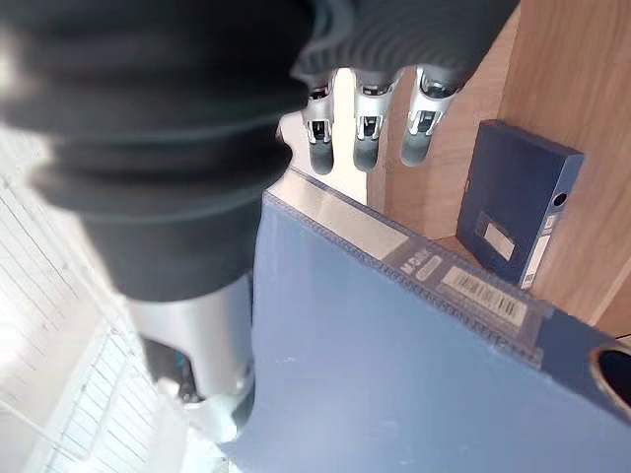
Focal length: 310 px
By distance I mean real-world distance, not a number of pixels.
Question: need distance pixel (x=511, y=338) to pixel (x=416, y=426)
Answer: Roughly 45 mm in a straight line.

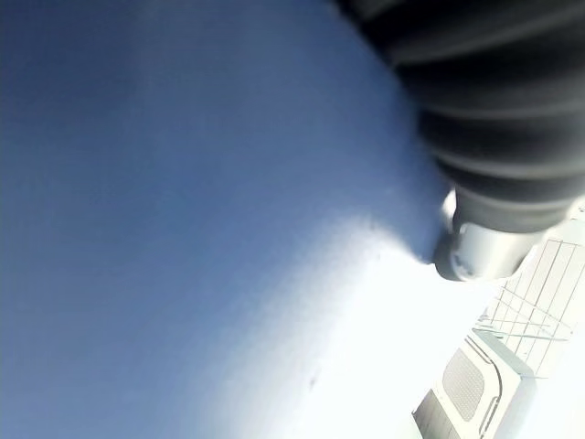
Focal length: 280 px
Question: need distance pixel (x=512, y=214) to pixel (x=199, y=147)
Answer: Roughly 80 mm in a straight line.

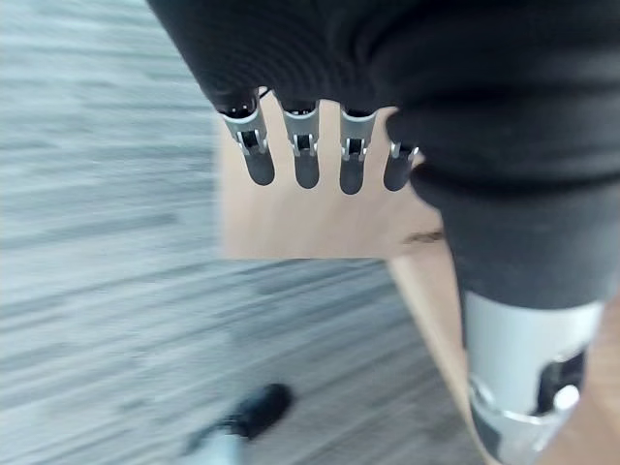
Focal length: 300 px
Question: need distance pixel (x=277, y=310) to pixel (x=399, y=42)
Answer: Roughly 865 mm in a straight line.

